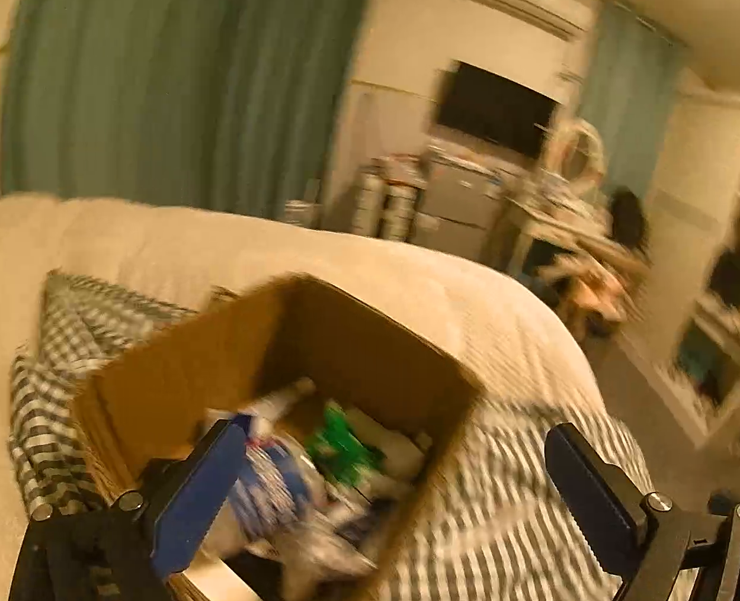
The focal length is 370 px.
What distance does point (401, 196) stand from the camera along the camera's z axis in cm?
183.9

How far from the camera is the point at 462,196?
74.30 inches

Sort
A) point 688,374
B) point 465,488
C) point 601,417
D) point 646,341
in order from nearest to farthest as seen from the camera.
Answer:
point 465,488 < point 601,417 < point 688,374 < point 646,341

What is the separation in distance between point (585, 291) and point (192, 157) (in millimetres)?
2417

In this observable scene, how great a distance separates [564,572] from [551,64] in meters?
2.566

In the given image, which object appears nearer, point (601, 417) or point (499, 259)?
point (601, 417)

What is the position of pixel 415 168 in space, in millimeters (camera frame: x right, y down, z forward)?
(244, -743, 1945)

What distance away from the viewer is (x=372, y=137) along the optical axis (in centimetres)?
207.6

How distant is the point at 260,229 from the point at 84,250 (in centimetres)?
34.3

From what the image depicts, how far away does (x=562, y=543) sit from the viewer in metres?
0.298

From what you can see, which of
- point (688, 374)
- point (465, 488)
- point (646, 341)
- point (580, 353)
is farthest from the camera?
point (646, 341)

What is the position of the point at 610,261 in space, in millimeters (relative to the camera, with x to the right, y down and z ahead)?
(1121, -199, 1437)

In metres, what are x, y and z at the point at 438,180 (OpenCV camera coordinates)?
(0.357, -0.639, 1.844)

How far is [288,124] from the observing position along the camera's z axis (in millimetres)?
2053

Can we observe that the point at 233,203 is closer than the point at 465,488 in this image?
No

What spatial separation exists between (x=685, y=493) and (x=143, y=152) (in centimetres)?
309.6

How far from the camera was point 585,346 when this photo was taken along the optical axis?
2087 millimetres

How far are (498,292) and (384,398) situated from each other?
0.366 m

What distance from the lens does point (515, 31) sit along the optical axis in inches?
66.52

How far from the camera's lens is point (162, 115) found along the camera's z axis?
1512 mm

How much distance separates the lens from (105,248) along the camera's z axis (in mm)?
509

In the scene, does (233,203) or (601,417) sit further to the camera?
(233,203)

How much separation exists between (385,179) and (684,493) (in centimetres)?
220.6
